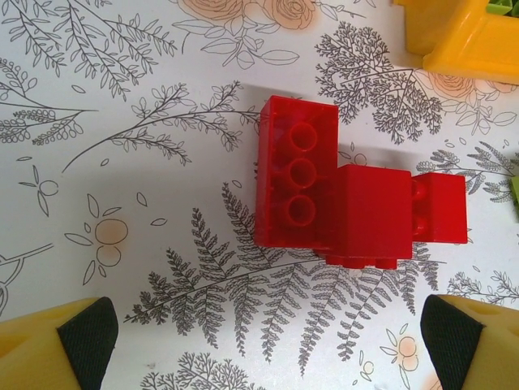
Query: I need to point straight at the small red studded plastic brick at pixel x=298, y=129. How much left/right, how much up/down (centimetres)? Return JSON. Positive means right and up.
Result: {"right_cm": 1.4, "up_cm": 3.7}
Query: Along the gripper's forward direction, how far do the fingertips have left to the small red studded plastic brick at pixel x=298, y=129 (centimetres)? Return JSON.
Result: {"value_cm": 6.8}
